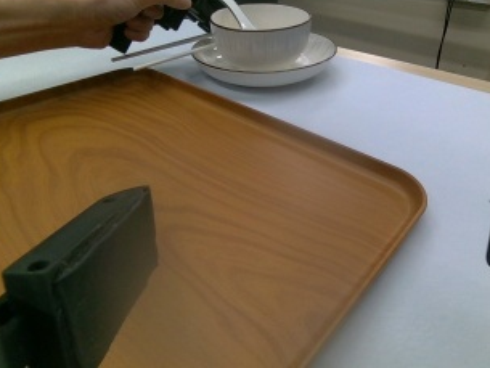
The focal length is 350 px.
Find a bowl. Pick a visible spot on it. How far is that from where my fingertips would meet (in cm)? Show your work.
Where the fingertips would meet: at (317, 195), depth: about 11.2 cm
Bowl: at (265, 47), depth: about 36.4 cm
Ahead = object depth - fingertip depth = 36.4 - 11.2 = 25.2 cm
Right of the fingertips: about -3.4 cm
Down from the fingertips: about -13.9 cm
Total distance = sqrt(ahead^2 + right^2 + down^2) = sqrt(25.2^2 + (-3.4)^2 + (-13.9)^2) = 29.0 cm
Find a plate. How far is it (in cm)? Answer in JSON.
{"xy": [320, 50], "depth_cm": 43.9}
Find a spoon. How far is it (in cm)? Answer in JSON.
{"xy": [227, 2], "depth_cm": 41.2}
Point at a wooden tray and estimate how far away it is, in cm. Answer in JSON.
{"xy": [286, 214], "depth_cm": 23.2}
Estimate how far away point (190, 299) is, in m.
0.180
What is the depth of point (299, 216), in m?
0.231
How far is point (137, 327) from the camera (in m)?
0.168
